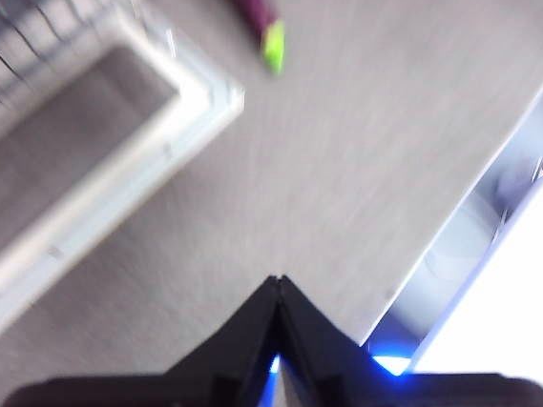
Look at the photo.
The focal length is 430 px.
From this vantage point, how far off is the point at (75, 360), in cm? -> It's about 38.8 cm away.
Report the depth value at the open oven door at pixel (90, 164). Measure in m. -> Somewhere near 0.431 m.
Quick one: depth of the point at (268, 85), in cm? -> Approximately 47.4 cm.
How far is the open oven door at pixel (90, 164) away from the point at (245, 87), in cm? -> Straight line: 17.9 cm.
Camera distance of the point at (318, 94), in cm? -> Approximately 47.9 cm.
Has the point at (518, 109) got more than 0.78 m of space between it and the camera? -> No
